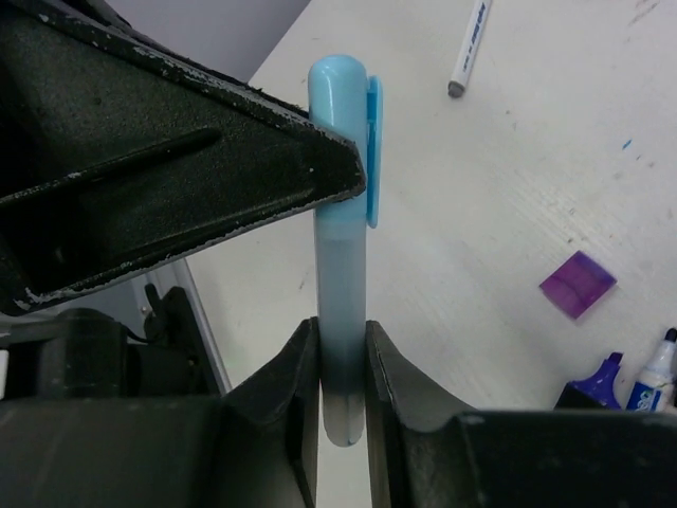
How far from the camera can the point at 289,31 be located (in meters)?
0.460

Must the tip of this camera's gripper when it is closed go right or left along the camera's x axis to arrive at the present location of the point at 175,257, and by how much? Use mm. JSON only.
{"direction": "left", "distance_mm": 39}

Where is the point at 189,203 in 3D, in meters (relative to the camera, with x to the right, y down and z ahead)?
(-0.036, -0.013, 0.094)

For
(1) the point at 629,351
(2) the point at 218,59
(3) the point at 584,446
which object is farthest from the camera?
(2) the point at 218,59

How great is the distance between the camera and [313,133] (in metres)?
0.093

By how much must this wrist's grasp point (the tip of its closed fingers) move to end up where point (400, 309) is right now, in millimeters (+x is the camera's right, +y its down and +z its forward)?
(40, 17, 151)

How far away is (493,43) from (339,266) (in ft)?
0.901

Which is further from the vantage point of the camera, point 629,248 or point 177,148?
point 629,248

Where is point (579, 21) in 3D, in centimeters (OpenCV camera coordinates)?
(15.3, -15.8, 27.1)

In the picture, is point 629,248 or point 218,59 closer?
point 629,248

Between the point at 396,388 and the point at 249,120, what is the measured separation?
0.065m

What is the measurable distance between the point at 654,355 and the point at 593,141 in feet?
0.419

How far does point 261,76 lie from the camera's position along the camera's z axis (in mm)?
469

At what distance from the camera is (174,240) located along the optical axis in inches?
3.78

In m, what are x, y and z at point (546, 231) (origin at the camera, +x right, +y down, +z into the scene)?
(0.123, -0.018, 0.254)

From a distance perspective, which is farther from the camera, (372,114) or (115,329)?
(115,329)

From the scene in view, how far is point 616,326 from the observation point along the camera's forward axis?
22.2 cm

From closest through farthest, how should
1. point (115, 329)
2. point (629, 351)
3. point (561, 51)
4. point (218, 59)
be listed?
point (629, 351) → point (561, 51) → point (115, 329) → point (218, 59)

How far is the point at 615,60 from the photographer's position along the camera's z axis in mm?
253

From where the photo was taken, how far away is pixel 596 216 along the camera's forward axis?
0.240m

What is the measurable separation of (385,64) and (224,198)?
0.316 metres

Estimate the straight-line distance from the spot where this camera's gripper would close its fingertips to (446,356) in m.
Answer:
0.147

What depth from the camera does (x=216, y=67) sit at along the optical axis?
49.4cm

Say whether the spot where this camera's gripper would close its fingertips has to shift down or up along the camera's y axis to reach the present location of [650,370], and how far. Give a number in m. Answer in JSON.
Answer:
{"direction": "down", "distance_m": 0.036}

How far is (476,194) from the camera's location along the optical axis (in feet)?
0.938

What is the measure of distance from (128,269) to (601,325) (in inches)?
9.20

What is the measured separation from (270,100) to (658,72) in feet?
0.834
